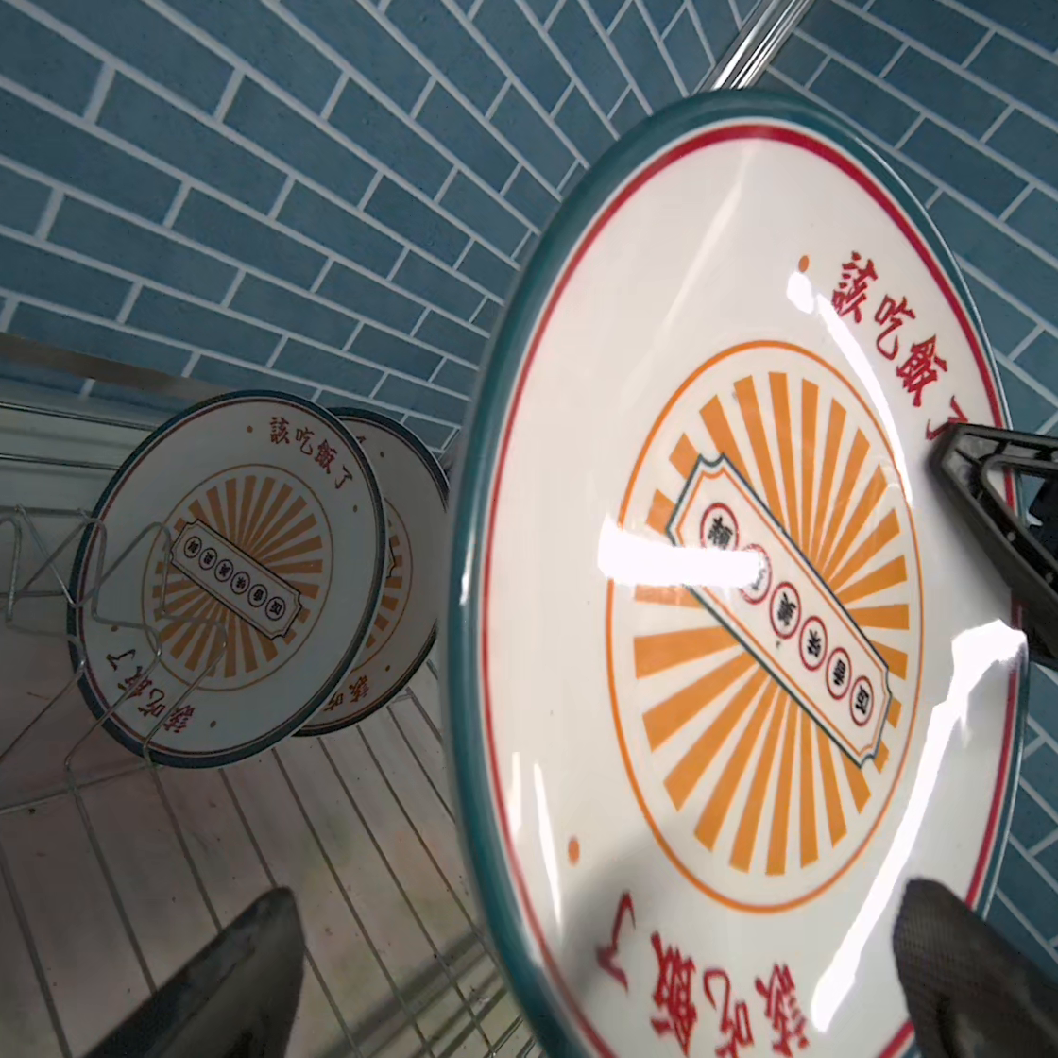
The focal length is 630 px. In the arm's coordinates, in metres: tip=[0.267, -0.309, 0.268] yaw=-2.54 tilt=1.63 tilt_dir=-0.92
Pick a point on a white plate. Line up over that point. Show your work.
White plate: pixel (410, 481)
Going straight down, the gripper lands at: (564, 937)
Gap right in the image ≈ -0.063 m
Gap up in the image ≈ 0.293 m
Image right, in the arm's axes = (cos(yaw), sin(yaw)) = (cos(-2.54), sin(-2.54)) = (-0.824, -0.566)
Image up, in the arm's axes = (-sin(yaw), cos(yaw)) = (0.566, -0.824)
Move = gap right × image right + gap up × image up = -0.063 × (-0.824, -0.566) + 0.293 × (0.566, -0.824) = (0.218, -0.206) m
Target = tip + move = (0.267, -0.309) + (0.218, -0.206) = (0.485, -0.515) m
Length of the move = √(0.218² + (-0.206)²) = 0.300 m
Lined up to begin with (within 0.02 m)? 0.300 ≥ 0.02, so no
